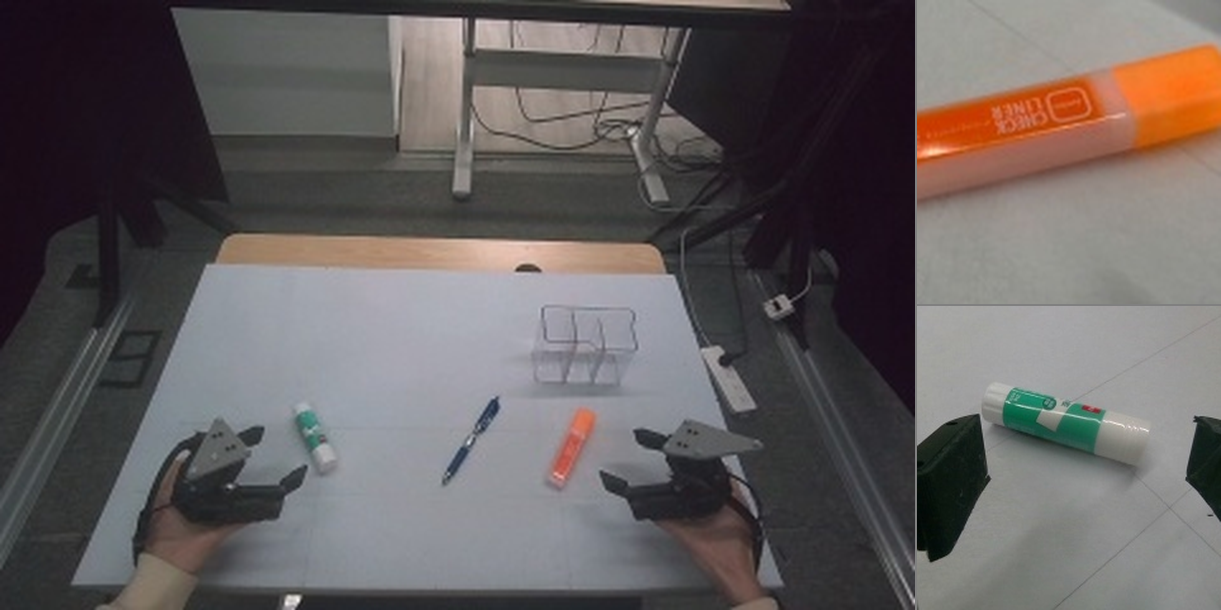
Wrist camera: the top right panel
**Question:** From the camera, how far is the orange highlighter at (1056, 119) in cm?
**Answer:** 15.6 cm

**Question:** How far off is point (1184, 199) from point (1129, 199) in cm?
**Answer:** 1.6 cm

**Question:** Depth estimate for point (1109, 124), please. In cm, please.
**Answer:** 15.7 cm

**Question:** distance from camera to point (1109, 285) in cm?
**Answer:** 14.5 cm

**Question:** Which is more close to camera, point (920, 49) or point (1129, 199)?
**Answer:** point (1129, 199)

